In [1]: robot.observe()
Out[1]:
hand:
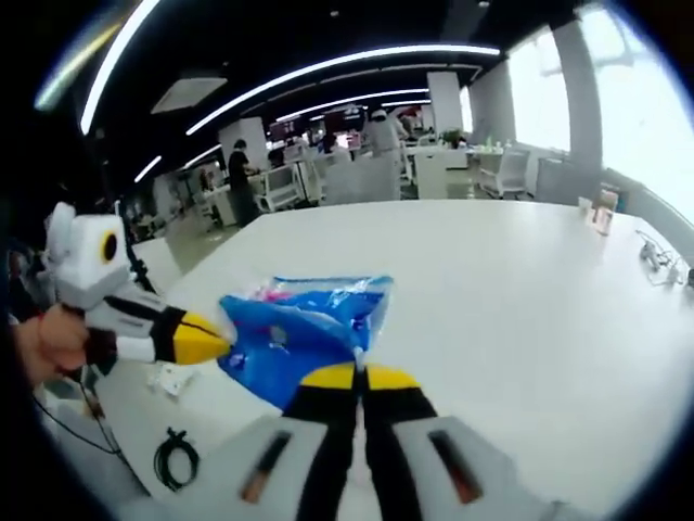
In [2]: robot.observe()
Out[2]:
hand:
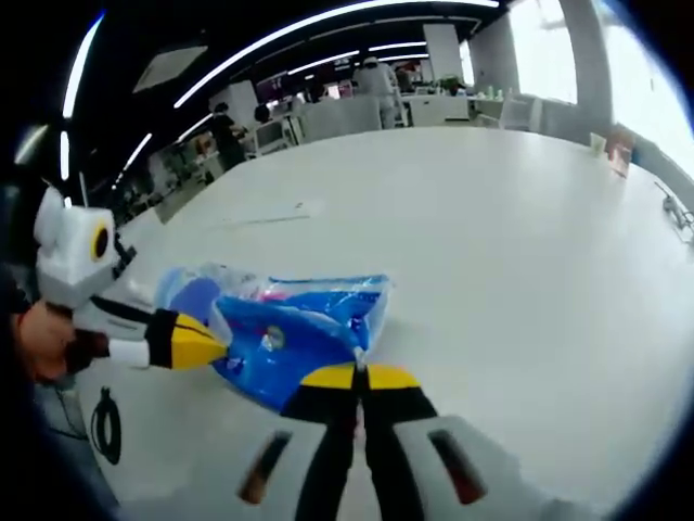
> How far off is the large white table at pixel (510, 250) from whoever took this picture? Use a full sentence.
The estimated depth of the large white table at pixel (510, 250) from the camera is 0.20 m.
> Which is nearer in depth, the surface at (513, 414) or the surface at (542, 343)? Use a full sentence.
Between the surface at (542, 343) and the surface at (513, 414), the nearer to the camera turns out to be the surface at (513, 414).
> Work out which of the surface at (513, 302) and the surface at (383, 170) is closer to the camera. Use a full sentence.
In this photo, of the surface at (513, 302) and the surface at (383, 170), the one closer to the camera is the surface at (513, 302).
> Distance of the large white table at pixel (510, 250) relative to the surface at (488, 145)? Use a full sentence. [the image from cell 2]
The distance separating the surface at (488, 145) and the large white table at pixel (510, 250) is roughly 0.42 m.
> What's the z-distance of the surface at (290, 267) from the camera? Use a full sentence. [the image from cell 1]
The range from the camera to the surface at (290, 267) is 0.62 m.
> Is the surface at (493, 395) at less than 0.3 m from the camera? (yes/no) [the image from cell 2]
yes
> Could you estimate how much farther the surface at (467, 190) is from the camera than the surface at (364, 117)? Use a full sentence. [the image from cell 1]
The front-to-back separation from the surface at (364, 117) back to the surface at (467, 190) is 0.55 m.
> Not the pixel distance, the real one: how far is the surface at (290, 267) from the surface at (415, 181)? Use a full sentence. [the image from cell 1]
The vector from the surface at (290, 267) to the surface at (415, 181) has a length of 2.59 m.
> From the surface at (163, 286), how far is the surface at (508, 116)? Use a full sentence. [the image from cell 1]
Measured in 3D, the distance from the surface at (163, 286) to the surface at (508, 116) is 5.57 m.
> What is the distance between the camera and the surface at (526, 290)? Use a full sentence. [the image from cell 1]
The surface at (526, 290) has a depth from the camera of 0.37 m.
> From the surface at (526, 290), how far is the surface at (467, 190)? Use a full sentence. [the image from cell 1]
The actual distance between the surface at (526, 290) and the surface at (467, 190) is close to 3.51 m.
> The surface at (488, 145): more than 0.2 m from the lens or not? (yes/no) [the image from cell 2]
yes
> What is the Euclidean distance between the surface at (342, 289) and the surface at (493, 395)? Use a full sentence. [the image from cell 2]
A string stretched from the surface at (342, 289) to the surface at (493, 395) would measure 0.13 m.
